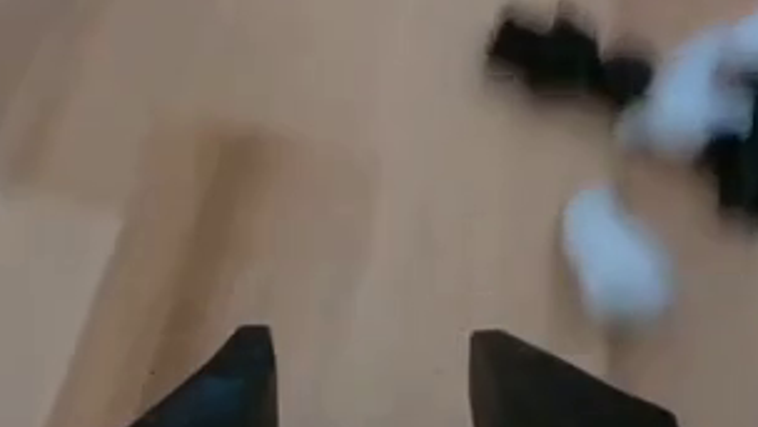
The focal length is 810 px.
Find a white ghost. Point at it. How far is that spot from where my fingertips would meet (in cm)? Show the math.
Where the fingertips would meet: at (394, 373), depth ≈ 11.0 cm
White ghost: at (617, 253), depth ≈ 15.1 cm
Forward = object depth − fingertip depth = 15.1 − 11.0 = 4.1 cm
Right of the fingertips ≈ 4.6 cm
Down from the fingertips ≈ -1.5 cm
Straight-line distance = √(forward² + right² + down²) = √(4.1² + 4.6² + (-1.5)²) = 6.3 cm
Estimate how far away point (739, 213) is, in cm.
16.2
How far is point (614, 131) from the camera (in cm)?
17.3
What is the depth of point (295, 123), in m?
0.17
